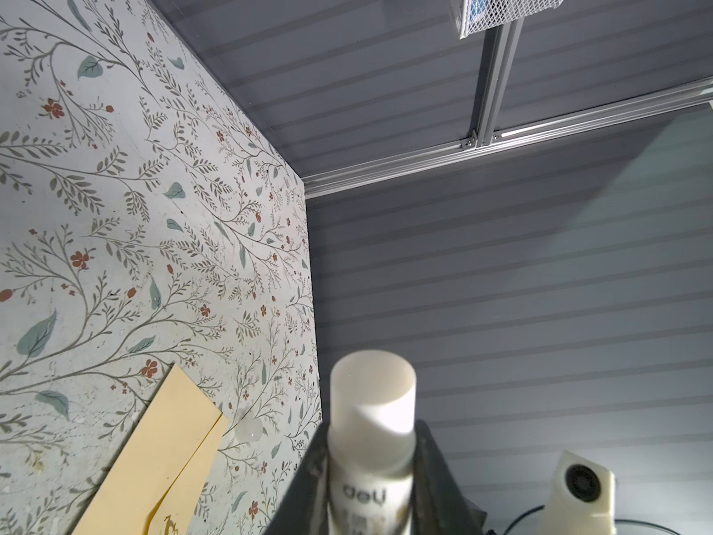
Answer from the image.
Distance (point (691, 357), point (426, 437)) (mm)	756
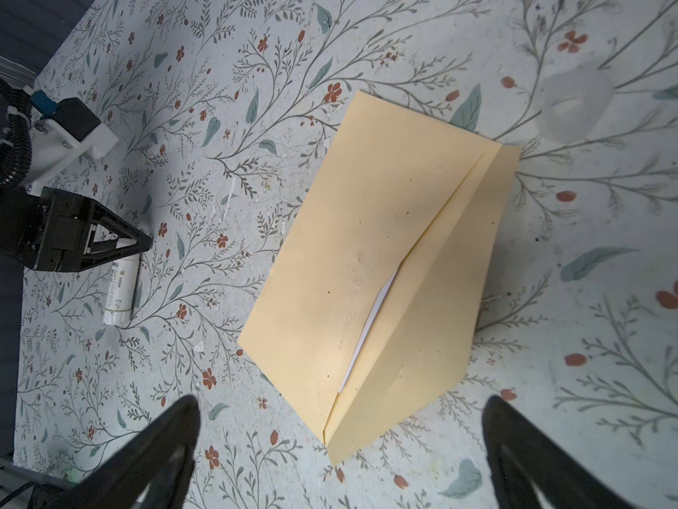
Distance (point (590, 278), point (63, 183)) (mm)	704
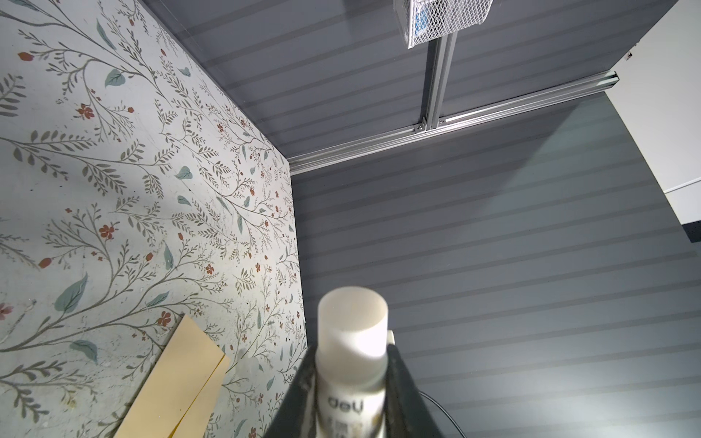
Distance (point (159, 272), point (598, 41)) (mm)	944
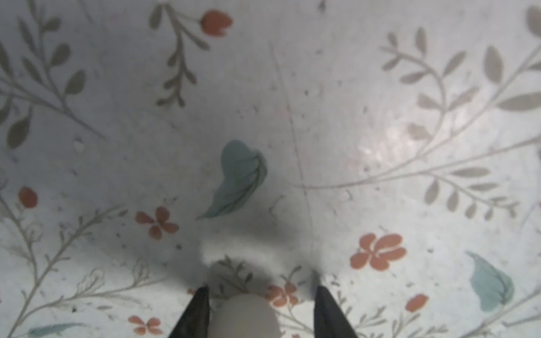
Distance (point (535, 173), point (434, 206)) (mm)	25
